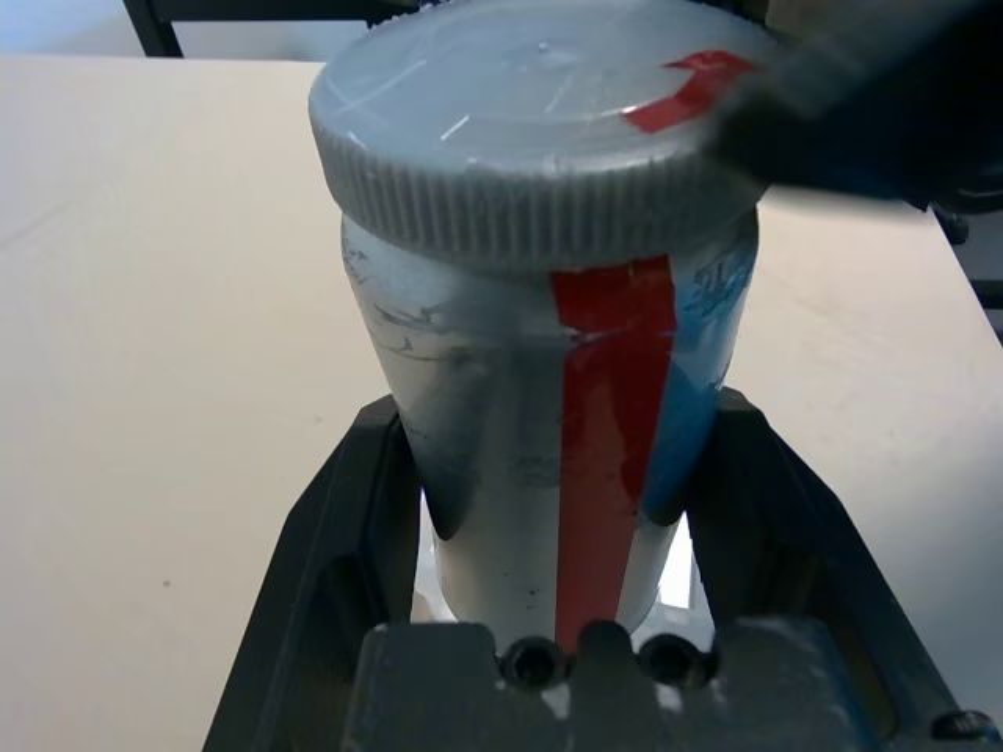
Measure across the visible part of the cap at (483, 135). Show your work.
True span ~ 3.8 cm
Endpoints: (315, 135), (706, 135)
Span in pixels = 706 - 315 = 391 px
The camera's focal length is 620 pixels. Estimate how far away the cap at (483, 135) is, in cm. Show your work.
Depth = focal length * true span / span in pixels = 620 * 3.8 / 391 = 6.0 cm
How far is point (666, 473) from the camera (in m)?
0.09
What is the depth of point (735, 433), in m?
0.10
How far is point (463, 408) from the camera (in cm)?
7.6
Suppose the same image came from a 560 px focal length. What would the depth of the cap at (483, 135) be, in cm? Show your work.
Depth = focal length * true span / span in pixels = 560 * 3.8 / 391 = 5.4 cm
